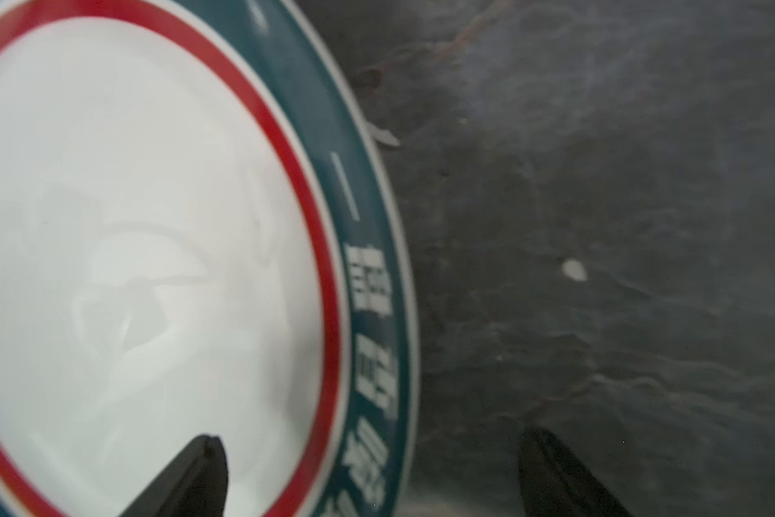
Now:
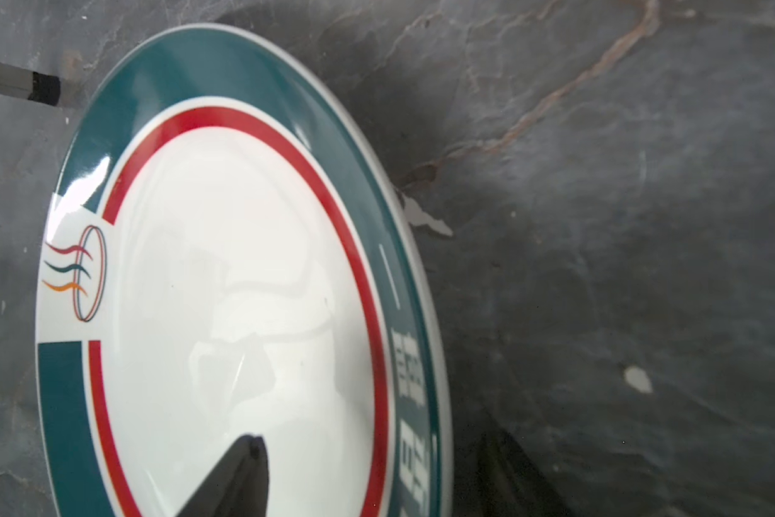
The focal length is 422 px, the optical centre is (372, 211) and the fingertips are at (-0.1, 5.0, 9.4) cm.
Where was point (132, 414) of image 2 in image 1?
[4, 375]
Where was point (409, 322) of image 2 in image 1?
[372, 233]
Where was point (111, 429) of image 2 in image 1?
out of view
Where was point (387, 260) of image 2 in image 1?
[344, 170]
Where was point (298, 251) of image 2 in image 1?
[224, 170]
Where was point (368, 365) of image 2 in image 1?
[314, 283]
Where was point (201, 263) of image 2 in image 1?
[89, 190]
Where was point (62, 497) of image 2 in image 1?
out of view
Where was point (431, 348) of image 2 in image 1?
[399, 257]
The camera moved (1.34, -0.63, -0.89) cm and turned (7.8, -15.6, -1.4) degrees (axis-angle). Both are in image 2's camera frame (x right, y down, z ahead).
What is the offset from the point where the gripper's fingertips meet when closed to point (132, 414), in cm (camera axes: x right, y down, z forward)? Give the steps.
In image 1: (4, 375)
Lens distortion: small
Corrected for the turn = (4, 375) rotated by (-7.8, 15.6, 1.4) degrees = (153, 403)
Disparity in x = 153 − 132 = 21 px
Pixels from centre = 153 − 372 = -219 px
Depth = (focal length × move right − pixels from centre × move ahead) ÷ disparity = (422 × 1.34 − (-219) × (-0.89)) ÷ 21 = (565.48 − 194.91) ÷ 21 = 370.57 ÷ 21 = 17.6 cm
Right of the camera ≈ -10.0 cm
Down from the camera ≈ 7.9 cm
Offset = (right, down, depth) − fingertips = (-10.0, 7.9, 17.6) − (-0.1, 5.0, 9.4) = (-9.9, 2.9, 8.2) cm
Between the fingers? no
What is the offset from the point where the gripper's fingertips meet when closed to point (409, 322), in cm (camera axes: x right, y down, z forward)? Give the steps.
In image 1: (372, 233)
Lens distortion: small
Corrected for the turn = (372, 233) rotated by (-7.8, 15.6, 1.4) degrees = (490, 295)
Disparity in x = 490 − 409 = 81 px
Pixels from centre = 490 − 372 = 118 px
Depth = (focal length × move right − pixels from centre × move ahead) ÷ disparity = (422 × 1.34 − 118 × (-0.89)) ÷ 81 = (565.48 − (-105.02)) ÷ 81 = 670.5 ÷ 81 = 8.3 cm
Right of the camera ≈ 0.7 cm
Down from the camera ≈ 2.0 cm
Offset = (right, down, depth) − fingertips = (0.7, 2.0, 8.3) − (-0.1, 5.0, 9.4) = (0.8, -3.0, -1.1) cm
Between the fingers? no
